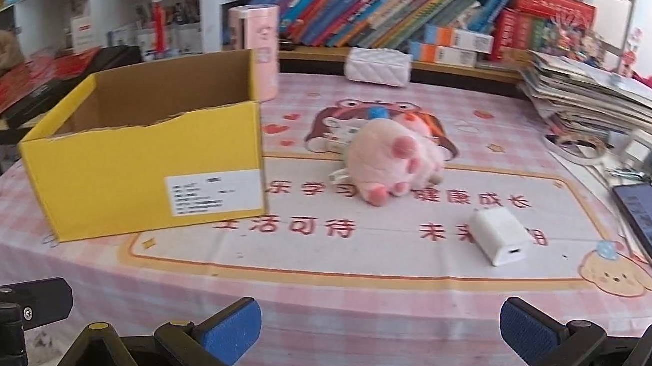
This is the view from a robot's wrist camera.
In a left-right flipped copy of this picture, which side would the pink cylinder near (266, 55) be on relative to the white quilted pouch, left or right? Right
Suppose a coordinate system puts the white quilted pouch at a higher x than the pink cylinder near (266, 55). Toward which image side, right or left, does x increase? Right
